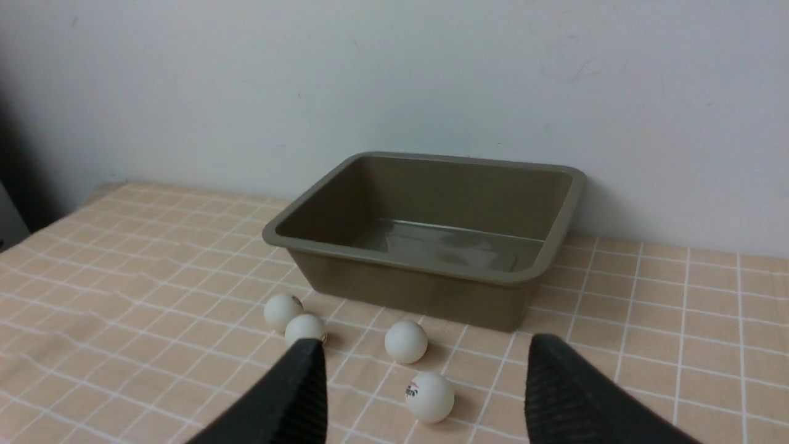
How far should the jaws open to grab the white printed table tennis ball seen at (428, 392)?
Roughly 3.9 cm.
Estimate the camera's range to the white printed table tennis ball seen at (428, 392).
I'd estimate 44.5 cm.
